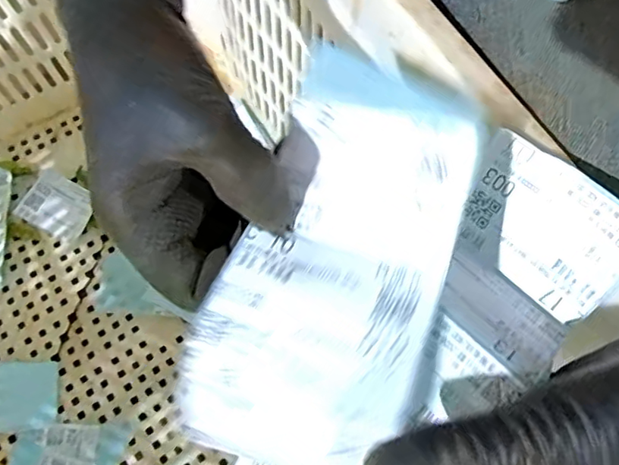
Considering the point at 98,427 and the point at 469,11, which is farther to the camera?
the point at 98,427

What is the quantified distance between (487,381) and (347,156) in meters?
0.093

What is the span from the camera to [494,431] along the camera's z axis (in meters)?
0.151

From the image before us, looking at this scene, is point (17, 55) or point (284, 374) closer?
point (284, 374)

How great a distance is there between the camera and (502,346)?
18.8cm

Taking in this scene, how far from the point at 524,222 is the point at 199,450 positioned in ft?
1.144

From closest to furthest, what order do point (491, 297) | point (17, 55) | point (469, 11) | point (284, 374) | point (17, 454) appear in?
point (284, 374) < point (491, 297) < point (469, 11) < point (17, 454) < point (17, 55)

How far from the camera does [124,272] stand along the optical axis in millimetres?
517

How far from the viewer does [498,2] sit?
9.65 inches

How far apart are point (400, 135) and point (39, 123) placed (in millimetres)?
496

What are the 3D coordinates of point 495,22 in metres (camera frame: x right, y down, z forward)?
(0.084, -0.095, 0.246)

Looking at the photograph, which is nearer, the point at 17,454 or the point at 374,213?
the point at 374,213

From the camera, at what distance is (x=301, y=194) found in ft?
0.683

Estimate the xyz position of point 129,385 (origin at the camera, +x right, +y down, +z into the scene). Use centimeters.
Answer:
(-15.1, 12.9, 48.2)

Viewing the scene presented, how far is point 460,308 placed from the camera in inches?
7.74

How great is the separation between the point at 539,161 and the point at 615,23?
6.5 centimetres

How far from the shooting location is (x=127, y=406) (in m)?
0.476

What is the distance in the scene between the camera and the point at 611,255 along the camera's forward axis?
0.203m

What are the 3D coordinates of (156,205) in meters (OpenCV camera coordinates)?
(-0.053, -0.009, 0.198)

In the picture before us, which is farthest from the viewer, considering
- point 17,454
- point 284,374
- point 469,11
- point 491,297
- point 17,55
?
point 17,55

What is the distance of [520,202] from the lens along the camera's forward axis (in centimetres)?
22.2

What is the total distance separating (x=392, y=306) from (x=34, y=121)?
51.8 centimetres

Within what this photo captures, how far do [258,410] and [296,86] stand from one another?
0.294 metres
